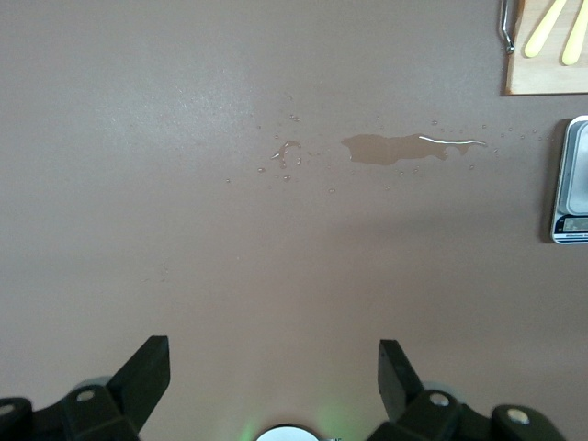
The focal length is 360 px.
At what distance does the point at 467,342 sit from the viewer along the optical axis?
0.654 metres

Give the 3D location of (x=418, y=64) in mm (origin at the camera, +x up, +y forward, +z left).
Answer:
(242, 537, -184)

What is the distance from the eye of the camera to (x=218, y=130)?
0.563 m

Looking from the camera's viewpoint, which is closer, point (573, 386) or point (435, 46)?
point (435, 46)

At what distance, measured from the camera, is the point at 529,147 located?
566 mm

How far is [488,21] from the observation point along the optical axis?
1.709ft

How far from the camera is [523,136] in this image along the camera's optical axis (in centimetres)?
56.2

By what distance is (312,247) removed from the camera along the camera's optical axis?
24.02 inches

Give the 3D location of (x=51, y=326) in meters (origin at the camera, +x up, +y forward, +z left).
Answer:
(-0.188, 0.650, 0.452)

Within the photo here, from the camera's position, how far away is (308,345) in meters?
0.657

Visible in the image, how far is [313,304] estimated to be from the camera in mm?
636

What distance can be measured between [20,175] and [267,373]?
1.798ft

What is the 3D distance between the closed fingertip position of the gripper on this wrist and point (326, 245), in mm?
450

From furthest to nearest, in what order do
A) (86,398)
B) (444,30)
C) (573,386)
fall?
(573,386)
(444,30)
(86,398)

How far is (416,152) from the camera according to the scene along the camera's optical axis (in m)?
0.570

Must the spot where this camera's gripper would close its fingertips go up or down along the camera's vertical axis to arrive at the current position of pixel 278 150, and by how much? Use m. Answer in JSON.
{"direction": "up", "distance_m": 0.181}

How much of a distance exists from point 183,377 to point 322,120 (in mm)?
535

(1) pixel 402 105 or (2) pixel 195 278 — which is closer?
(1) pixel 402 105

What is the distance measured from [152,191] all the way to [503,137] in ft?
1.885

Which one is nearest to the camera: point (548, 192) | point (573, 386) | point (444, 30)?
point (444, 30)

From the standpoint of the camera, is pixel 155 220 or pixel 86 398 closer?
pixel 86 398

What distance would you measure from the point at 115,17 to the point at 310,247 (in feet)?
1.513

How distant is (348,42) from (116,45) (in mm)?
350

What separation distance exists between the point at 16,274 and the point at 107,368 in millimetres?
236

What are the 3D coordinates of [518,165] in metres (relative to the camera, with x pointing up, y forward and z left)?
(0.095, 0.574, -0.360)

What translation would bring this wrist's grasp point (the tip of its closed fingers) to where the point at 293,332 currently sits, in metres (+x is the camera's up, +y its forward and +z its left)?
(-0.134, 0.486, -0.004)

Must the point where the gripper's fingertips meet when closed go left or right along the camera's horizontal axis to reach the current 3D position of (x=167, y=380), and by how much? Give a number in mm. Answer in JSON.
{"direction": "left", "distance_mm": 45}
